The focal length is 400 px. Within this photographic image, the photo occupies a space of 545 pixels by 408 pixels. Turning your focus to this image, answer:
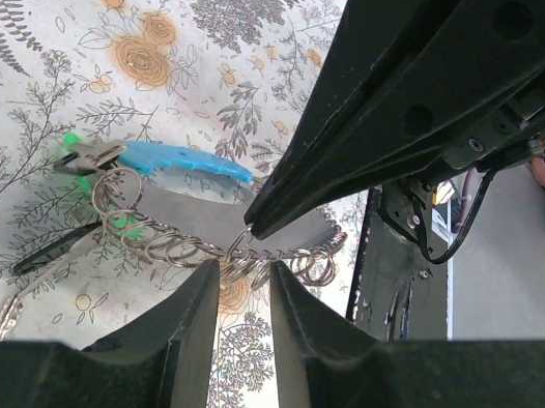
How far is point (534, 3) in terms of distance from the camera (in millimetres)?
77

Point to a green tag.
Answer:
(72,140)

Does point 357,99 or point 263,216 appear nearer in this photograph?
point 357,99

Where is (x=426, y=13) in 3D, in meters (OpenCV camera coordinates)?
(0.036, -0.044, 0.097)

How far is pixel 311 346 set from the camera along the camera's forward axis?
72 millimetres

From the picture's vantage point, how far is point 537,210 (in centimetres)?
68.1

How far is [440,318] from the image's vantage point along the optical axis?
1.280 feet

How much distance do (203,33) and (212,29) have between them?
0.55 inches

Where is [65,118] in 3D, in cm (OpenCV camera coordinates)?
(-12.5, -5.2, 23.8)

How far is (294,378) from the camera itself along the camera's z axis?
0.226 ft

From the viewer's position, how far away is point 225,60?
34.9cm

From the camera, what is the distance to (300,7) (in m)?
0.47

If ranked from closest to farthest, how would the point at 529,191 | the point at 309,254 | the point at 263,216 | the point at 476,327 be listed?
the point at 263,216 → the point at 309,254 → the point at 476,327 → the point at 529,191

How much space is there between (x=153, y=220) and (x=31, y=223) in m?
0.09

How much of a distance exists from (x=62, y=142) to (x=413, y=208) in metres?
0.34

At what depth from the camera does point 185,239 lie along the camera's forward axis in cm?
16.0

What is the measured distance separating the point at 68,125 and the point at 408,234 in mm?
317

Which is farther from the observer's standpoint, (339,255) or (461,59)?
(339,255)
